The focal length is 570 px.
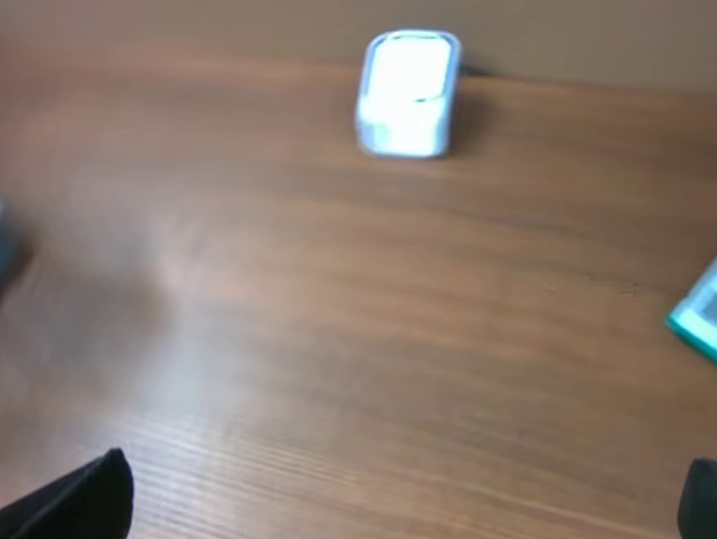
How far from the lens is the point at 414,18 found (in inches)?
26.95

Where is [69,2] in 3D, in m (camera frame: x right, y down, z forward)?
(-0.408, -0.379, 0.845)

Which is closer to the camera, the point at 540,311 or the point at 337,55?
the point at 540,311

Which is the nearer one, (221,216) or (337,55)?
(221,216)

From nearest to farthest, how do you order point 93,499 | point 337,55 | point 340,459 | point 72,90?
point 93,499
point 340,459
point 337,55
point 72,90

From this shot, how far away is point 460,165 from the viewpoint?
2.134 ft

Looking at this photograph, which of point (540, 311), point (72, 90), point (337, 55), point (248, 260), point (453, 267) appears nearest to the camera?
point (540, 311)

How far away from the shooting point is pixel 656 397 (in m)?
0.470

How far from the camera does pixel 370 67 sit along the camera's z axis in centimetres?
65.4

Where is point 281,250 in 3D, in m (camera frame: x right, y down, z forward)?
(-0.081, -0.021, 0.625)

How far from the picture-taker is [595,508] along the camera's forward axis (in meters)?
0.433

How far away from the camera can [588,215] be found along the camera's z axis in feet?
1.921

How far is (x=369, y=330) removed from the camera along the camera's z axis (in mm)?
553

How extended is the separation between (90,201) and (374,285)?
1.230ft

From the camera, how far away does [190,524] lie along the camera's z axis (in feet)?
1.581

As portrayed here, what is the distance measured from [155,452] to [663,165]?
23.41 inches

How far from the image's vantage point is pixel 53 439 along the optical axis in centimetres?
54.5

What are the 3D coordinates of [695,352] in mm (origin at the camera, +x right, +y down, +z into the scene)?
(304, 74, 487)

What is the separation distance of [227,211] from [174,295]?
11.7 cm

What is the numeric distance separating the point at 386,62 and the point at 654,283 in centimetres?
37.6

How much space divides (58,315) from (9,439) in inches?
5.19

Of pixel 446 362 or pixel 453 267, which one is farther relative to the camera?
pixel 453 267

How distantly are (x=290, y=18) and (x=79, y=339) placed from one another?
46.3 centimetres
